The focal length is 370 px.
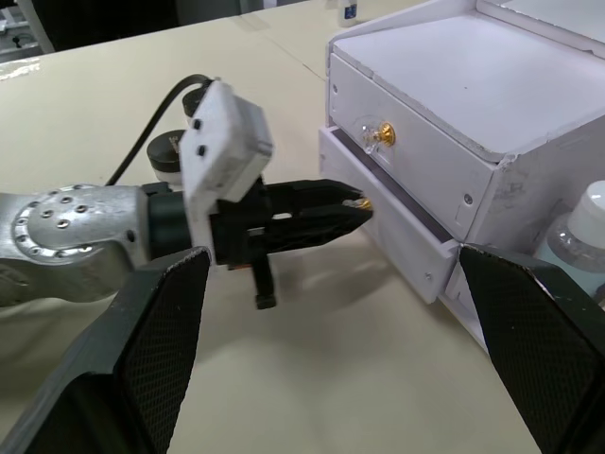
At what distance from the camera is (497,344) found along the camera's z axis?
0.09m

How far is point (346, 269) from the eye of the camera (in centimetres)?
26.9

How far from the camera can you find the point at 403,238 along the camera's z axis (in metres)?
0.24

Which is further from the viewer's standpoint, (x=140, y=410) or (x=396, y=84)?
(x=396, y=84)

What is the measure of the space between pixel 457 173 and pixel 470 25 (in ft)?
0.49

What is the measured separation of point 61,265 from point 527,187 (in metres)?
0.23

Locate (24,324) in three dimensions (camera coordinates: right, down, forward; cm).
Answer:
(-18.6, 6.9, 24.6)

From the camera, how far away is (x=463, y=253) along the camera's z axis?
10.3 centimetres

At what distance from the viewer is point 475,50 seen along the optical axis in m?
0.23

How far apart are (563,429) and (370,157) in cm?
22.0

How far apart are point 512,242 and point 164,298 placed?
7.58 inches

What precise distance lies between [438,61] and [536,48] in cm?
6.6

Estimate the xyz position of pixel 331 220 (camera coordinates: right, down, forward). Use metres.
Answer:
(0.017, 0.000, 0.227)

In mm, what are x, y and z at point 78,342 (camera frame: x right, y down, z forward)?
(-36, 19, 59)

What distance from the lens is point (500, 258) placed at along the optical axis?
8.3 cm

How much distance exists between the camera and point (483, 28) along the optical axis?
25.8cm

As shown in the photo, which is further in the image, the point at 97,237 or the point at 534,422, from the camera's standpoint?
the point at 97,237

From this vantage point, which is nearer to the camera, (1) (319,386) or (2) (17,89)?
(1) (319,386)

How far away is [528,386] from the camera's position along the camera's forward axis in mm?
74

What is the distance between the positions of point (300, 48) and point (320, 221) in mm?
424

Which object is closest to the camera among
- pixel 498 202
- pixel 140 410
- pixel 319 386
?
pixel 140 410

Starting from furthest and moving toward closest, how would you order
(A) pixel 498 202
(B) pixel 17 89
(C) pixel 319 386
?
(B) pixel 17 89 > (C) pixel 319 386 > (A) pixel 498 202

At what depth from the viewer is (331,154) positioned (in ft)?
0.97
